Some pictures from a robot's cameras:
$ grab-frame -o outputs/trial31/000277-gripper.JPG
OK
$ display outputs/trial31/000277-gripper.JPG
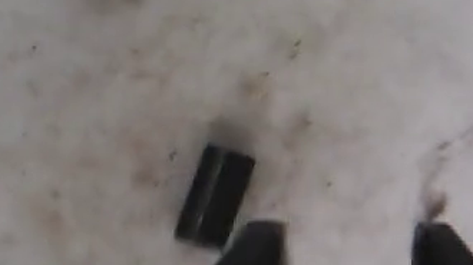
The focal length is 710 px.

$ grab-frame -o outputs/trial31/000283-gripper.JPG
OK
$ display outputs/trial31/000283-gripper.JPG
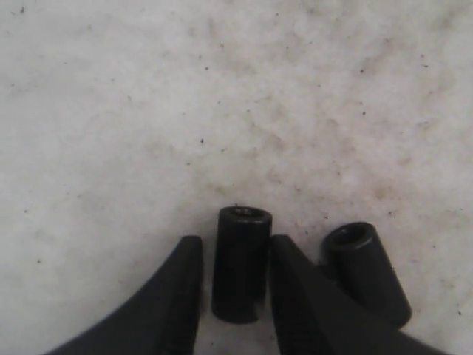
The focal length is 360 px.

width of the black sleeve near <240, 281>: 1.6 cm
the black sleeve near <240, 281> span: 3.6 cm
